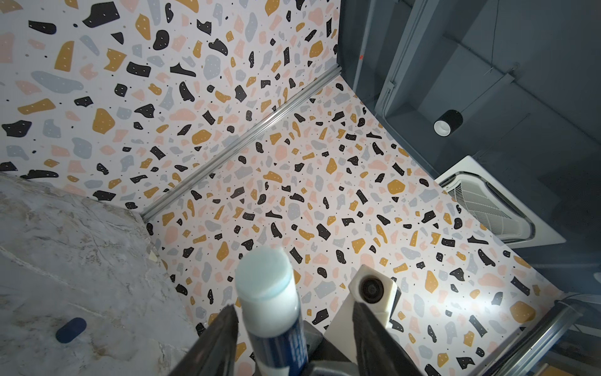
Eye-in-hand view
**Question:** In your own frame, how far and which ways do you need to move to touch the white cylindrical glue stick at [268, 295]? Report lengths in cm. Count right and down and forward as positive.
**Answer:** -1.0, -2.4, -0.7

